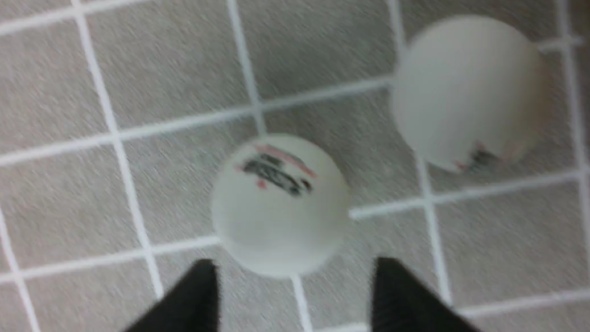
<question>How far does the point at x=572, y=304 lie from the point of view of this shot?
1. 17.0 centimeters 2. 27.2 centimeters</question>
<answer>1. 17.0 centimeters</answer>
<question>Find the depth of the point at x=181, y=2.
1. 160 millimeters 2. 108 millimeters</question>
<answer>1. 160 millimeters</answer>
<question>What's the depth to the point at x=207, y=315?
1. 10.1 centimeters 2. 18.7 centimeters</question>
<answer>1. 10.1 centimeters</answer>
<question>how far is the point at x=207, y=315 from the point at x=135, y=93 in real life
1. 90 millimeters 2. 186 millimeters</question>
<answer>1. 90 millimeters</answer>
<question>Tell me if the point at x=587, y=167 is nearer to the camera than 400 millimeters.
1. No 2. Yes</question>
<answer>2. Yes</answer>
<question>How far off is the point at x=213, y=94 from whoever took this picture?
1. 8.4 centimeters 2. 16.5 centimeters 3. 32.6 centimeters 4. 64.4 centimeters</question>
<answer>2. 16.5 centimeters</answer>
